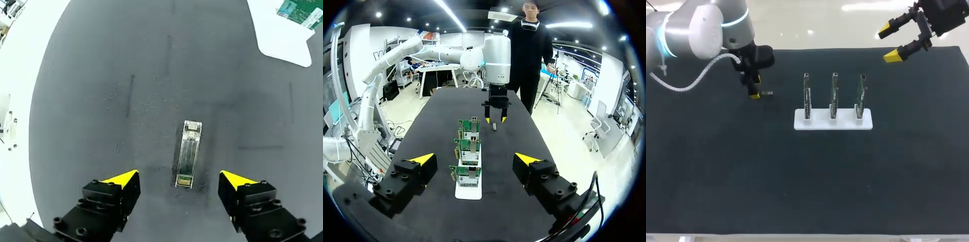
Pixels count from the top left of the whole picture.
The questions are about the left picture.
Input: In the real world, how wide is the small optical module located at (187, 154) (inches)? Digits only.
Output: 0.6
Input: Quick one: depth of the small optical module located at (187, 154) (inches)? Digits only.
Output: 4.6
